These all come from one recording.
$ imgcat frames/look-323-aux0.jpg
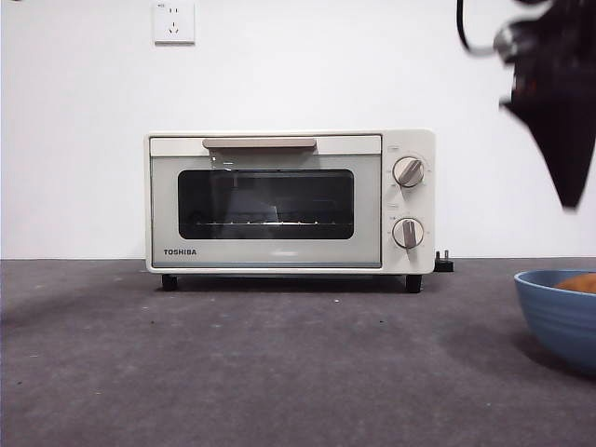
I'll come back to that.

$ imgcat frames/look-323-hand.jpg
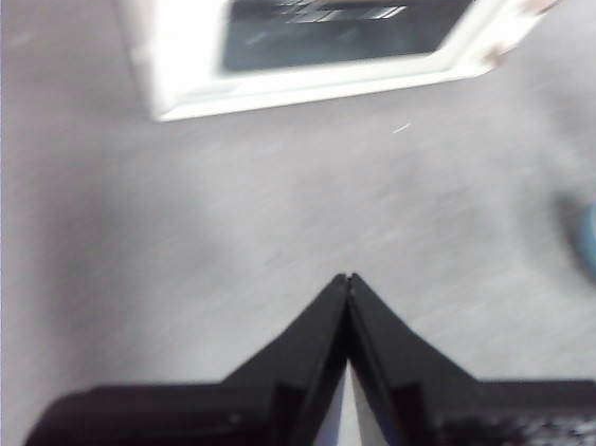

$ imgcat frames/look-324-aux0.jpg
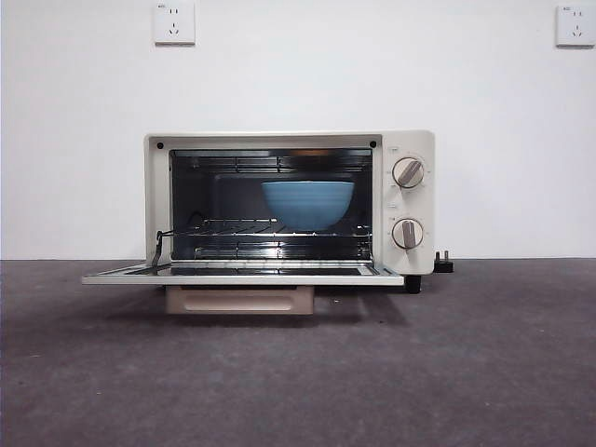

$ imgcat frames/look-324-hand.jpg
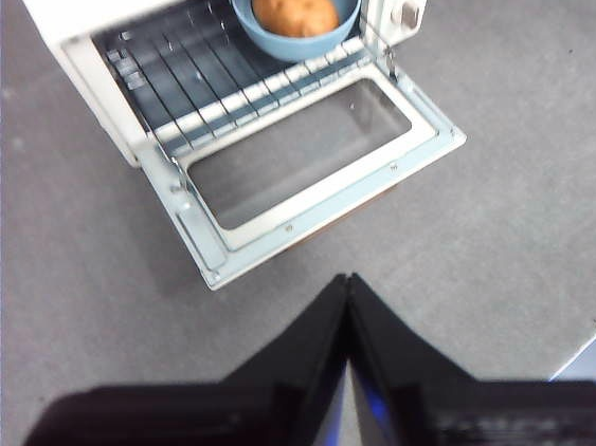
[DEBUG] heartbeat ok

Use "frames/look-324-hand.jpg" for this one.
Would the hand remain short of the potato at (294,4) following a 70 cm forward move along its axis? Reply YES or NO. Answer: NO
